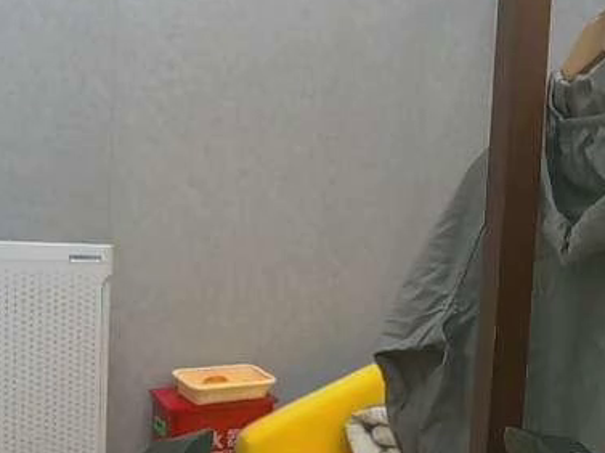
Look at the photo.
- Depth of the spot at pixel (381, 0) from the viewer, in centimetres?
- It's roughly 236.5 centimetres from the lens.
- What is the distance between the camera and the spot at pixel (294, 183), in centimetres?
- The depth is 220.8 centimetres.
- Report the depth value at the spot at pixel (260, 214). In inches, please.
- Looks like 84.6 inches.
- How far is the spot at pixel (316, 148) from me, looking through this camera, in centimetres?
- Around 224.8 centimetres.
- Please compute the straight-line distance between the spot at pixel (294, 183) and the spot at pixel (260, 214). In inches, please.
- Straight line: 6.5 inches.
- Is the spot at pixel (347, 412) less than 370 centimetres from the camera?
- Yes
